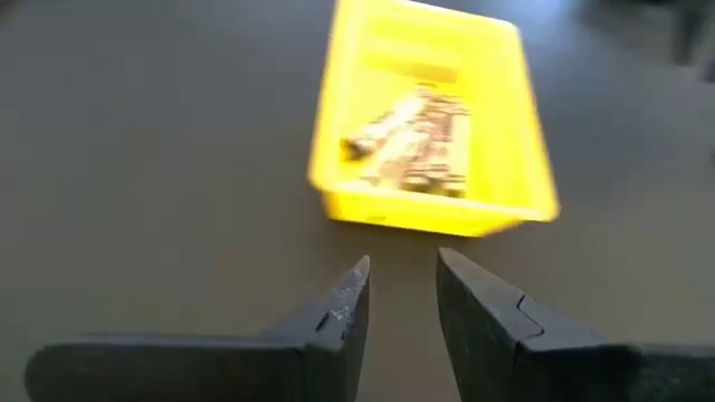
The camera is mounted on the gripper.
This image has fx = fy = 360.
Teleop check — nudging the hand 20 centimetres forward, would it still be short of the yellow basket at (430, 124)? -> Nope
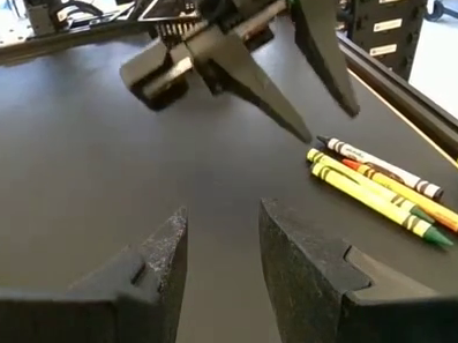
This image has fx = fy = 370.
Teleop check — nudging the hand 28 centimetres forward, would it still be short of the crayons at (382, 179)? -> Nope
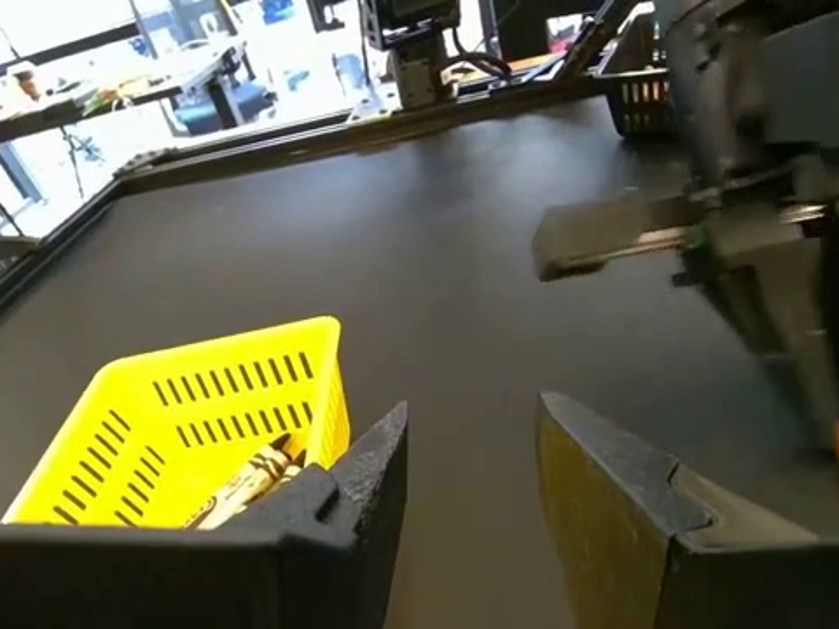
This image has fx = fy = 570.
Teleop check — nudging the hand 32 centimetres forward, would it still be short of the yellow basket at (193, 439)? -> Nope
